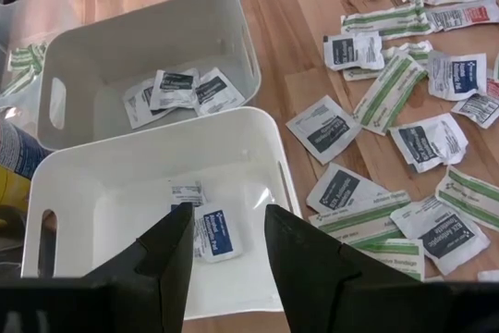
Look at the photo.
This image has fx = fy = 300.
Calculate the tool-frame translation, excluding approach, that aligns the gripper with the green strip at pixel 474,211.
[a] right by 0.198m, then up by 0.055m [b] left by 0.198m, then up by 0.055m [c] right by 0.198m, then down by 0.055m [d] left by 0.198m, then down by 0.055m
c
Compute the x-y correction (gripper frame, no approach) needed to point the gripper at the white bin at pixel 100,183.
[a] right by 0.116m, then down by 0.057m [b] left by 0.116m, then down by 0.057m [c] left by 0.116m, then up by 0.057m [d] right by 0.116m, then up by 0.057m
b
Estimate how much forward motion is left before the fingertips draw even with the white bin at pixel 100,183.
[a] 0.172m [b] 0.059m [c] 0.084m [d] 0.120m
a
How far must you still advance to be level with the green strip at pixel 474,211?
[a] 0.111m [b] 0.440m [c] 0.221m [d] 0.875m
a
